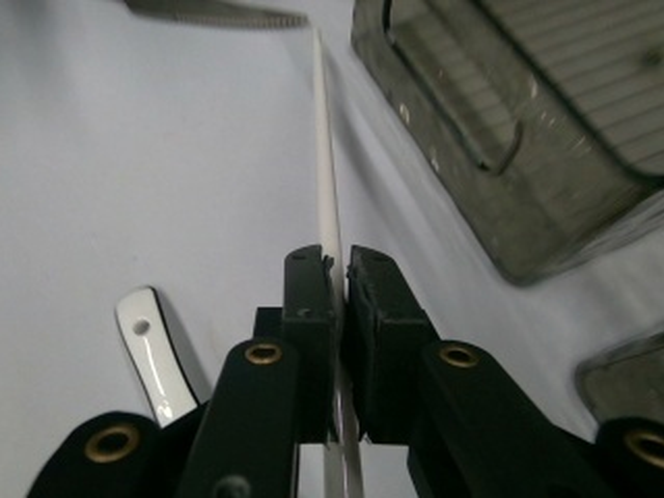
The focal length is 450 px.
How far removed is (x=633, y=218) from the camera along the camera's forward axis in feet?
0.45

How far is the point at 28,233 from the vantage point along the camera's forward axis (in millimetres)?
182

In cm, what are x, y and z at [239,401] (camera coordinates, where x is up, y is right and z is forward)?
(-2.0, -1.2, 5.9)

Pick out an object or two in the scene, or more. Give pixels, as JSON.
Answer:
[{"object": "chopstick", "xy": [326, 156]}]

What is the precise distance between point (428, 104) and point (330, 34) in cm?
8.5

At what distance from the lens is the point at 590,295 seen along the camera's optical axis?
18.1 centimetres

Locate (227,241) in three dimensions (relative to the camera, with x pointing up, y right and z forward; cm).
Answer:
(0.3, -4.4, 18.4)

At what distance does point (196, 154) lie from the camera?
0.661ft

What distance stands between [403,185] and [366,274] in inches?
4.50

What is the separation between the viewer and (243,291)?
175 mm

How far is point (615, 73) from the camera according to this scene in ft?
0.75

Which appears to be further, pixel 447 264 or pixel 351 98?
pixel 351 98

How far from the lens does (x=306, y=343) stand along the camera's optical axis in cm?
7.6

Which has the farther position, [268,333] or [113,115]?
[113,115]

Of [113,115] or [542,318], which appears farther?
[113,115]

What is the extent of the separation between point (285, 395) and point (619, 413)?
13.4 cm

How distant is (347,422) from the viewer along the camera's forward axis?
84 millimetres
